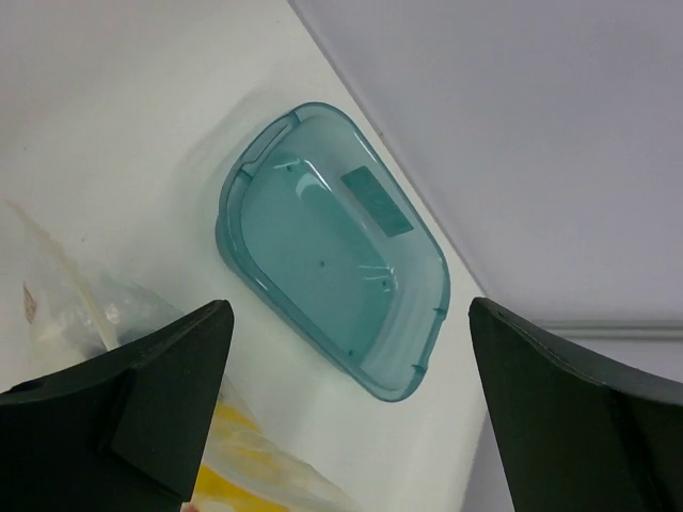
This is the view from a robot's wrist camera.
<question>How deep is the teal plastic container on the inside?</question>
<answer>81mm</answer>
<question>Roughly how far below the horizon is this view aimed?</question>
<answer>45 degrees</answer>
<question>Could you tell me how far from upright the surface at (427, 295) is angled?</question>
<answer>16 degrees</answer>
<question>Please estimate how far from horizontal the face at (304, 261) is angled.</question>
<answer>1 degree</answer>
